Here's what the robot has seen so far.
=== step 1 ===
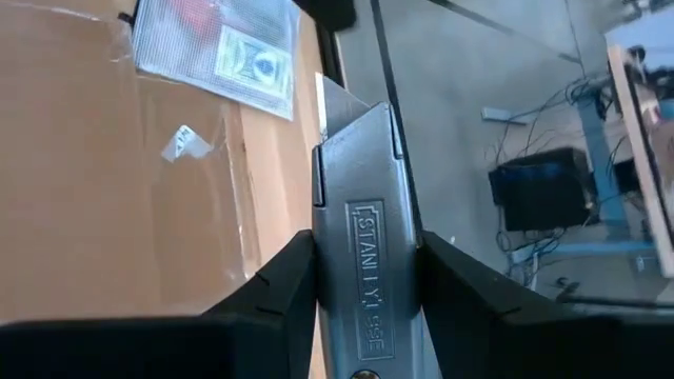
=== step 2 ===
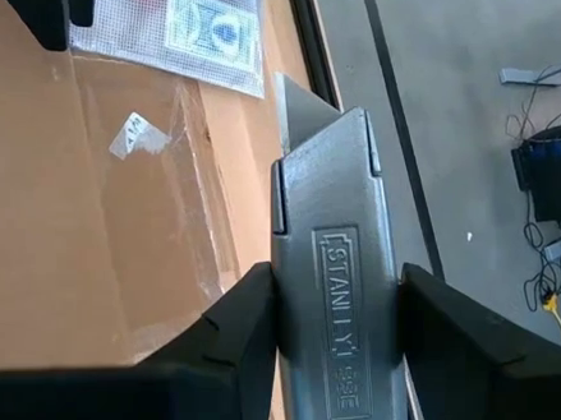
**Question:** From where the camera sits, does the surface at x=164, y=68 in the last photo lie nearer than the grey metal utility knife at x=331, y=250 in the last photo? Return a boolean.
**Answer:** false

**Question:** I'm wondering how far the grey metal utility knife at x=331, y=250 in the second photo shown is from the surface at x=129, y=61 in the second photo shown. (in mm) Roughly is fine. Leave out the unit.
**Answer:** 361

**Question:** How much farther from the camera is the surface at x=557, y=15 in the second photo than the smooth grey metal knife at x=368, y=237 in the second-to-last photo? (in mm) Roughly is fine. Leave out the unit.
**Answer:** 2612

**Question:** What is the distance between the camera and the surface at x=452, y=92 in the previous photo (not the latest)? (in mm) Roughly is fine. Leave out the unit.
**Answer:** 2204

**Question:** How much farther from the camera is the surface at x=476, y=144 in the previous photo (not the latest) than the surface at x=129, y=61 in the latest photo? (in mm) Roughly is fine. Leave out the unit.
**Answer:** 1876

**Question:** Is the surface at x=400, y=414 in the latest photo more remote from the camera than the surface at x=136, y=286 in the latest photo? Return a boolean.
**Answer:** false

